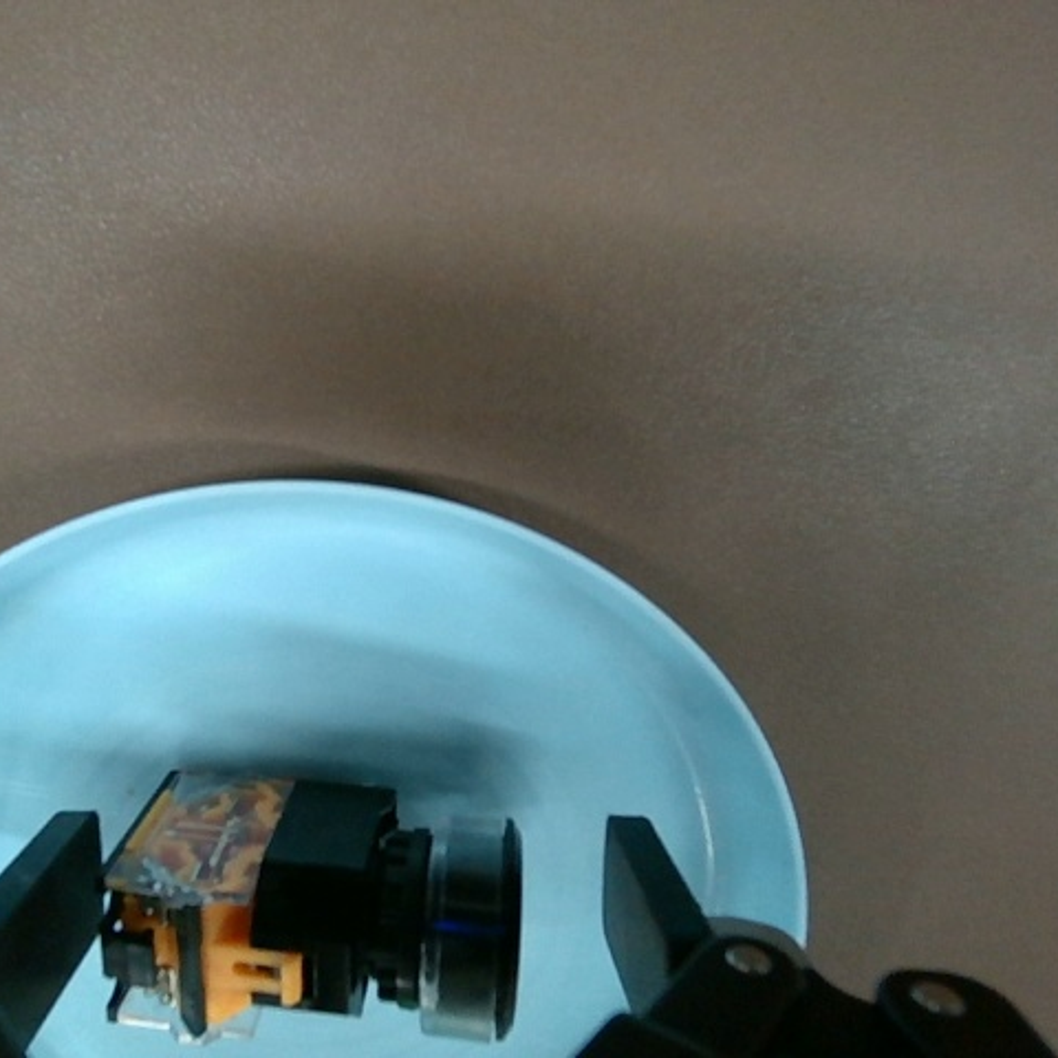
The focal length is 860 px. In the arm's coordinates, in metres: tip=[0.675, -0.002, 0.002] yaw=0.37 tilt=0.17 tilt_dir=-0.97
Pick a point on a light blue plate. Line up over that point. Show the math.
Light blue plate: pixel (322, 629)
Spot straight below the gripper: (352, 861)
Error right in the picture ≈ -0.003 m
Error up in the picture ≈ 0.046 m
Picture right, in the arm's axes = (cos(yaw), sin(yaw)) = (cos(0.37), sin(0.37)) = (0.932, 0.362)
Picture up, in the arm's axes = (-sin(yaw), cos(yaw)) = (-0.362, 0.932)
Move = error right * picture right + error up * picture up = -0.003 * (0.932, 0.362) + 0.046 * (-0.362, 0.932) = (-0.019, 0.042) m
Goal = tip + move = (0.675, -0.002) + (-0.019, 0.042) = (0.656, 0.040) m
Length of the move = sqrt((-0.019)^2 + 0.042^2) = 0.046 m
Lined up before the move (within 0.02 m)? 0.046 >= 0.02, so no
